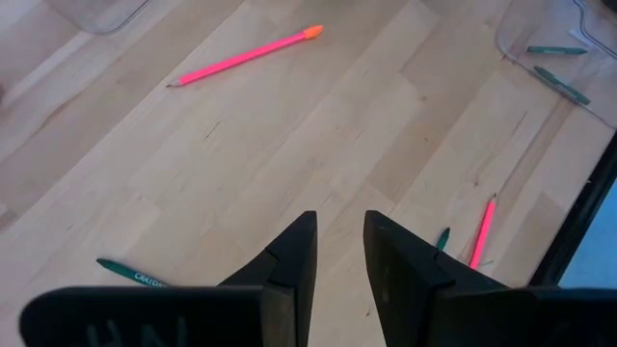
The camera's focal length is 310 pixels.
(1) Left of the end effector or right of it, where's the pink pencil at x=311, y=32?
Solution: Left.
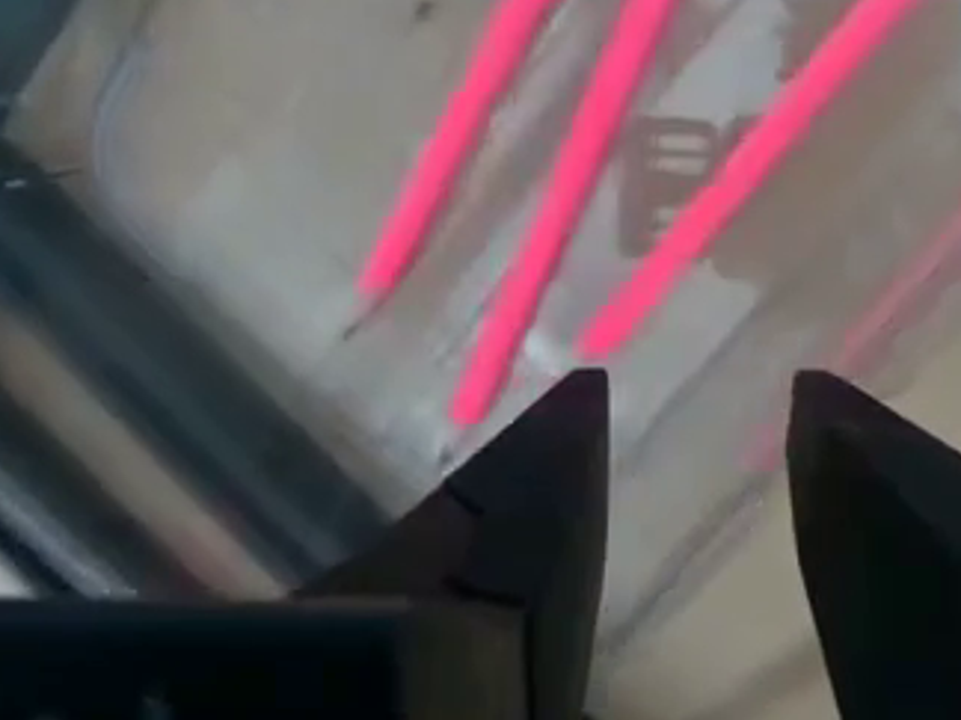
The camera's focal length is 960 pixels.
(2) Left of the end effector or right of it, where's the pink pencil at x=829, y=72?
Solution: Right.
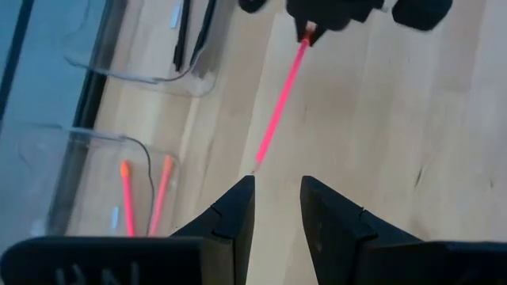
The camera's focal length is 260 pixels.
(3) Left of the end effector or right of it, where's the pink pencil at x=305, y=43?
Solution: Right.
